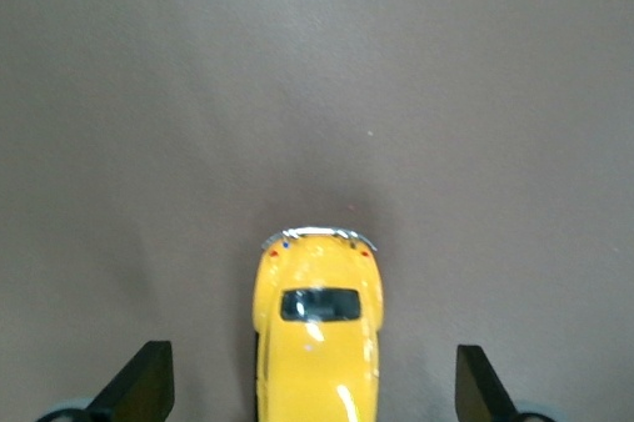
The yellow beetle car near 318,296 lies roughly 21 mm from the fingertips.
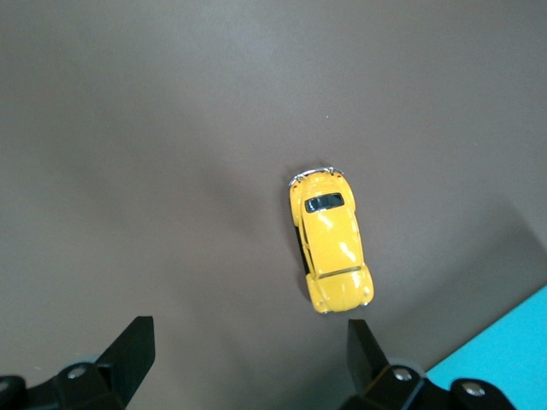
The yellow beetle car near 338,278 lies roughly 92 mm from the fingertips.
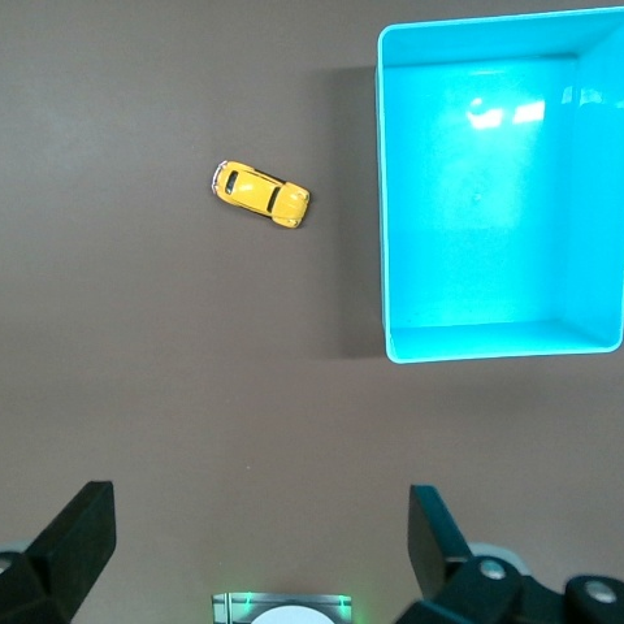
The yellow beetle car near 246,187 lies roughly 441 mm from the fingertips.
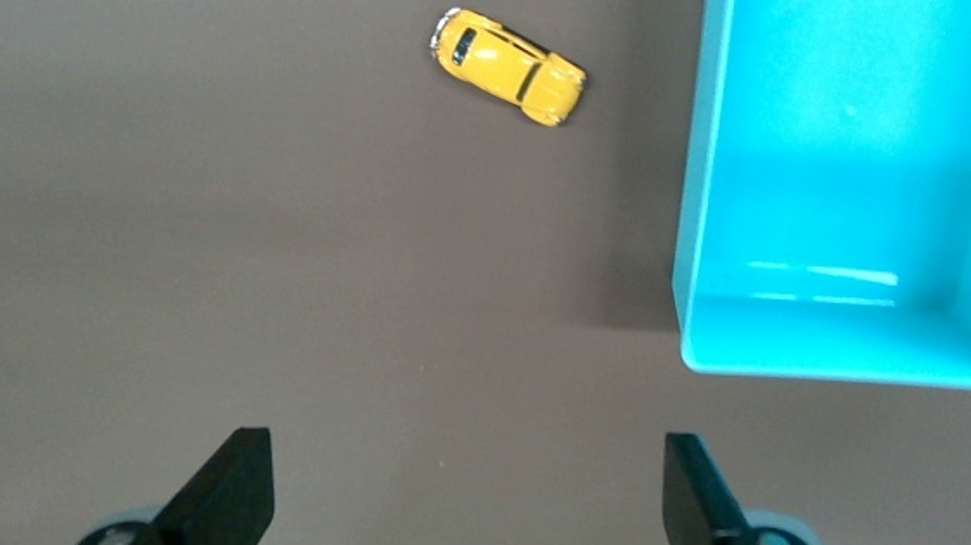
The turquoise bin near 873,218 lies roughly 443 mm from the fingertips.
